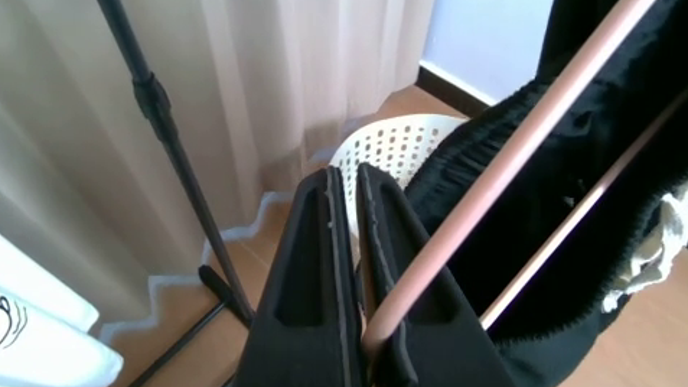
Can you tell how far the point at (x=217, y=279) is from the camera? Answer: 48.4 inches
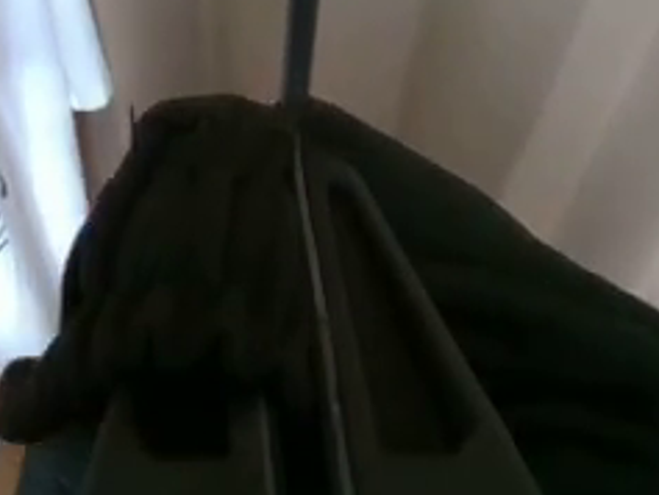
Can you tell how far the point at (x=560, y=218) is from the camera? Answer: 40.9 inches
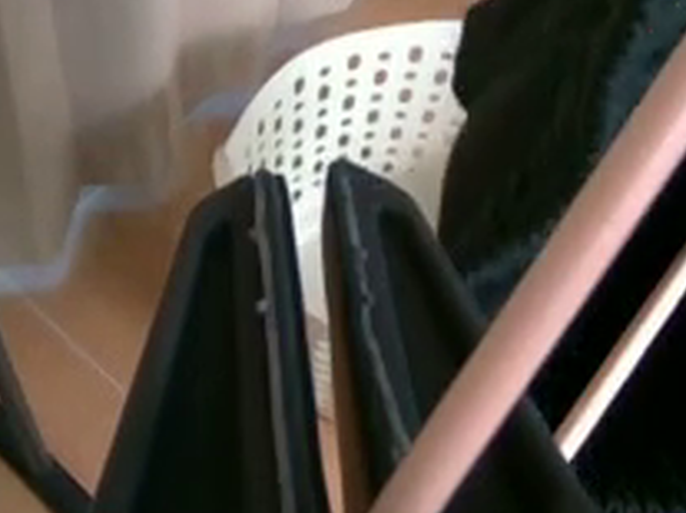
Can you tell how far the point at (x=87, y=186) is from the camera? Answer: 52.9 inches
